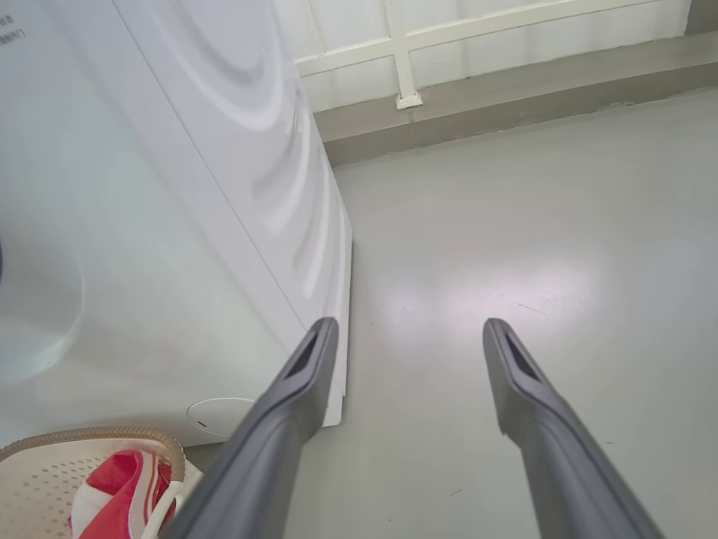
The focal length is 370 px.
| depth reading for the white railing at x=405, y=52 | 34.8 inches |
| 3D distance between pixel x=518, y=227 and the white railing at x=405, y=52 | 21.6 inches |
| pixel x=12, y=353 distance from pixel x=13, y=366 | 0.6 inches |
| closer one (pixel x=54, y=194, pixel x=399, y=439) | Pixel x=54, y=194 |
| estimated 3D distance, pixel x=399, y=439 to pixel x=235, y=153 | 14.0 inches |
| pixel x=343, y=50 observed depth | 35.3 inches |
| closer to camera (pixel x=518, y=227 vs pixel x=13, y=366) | Pixel x=13, y=366 |
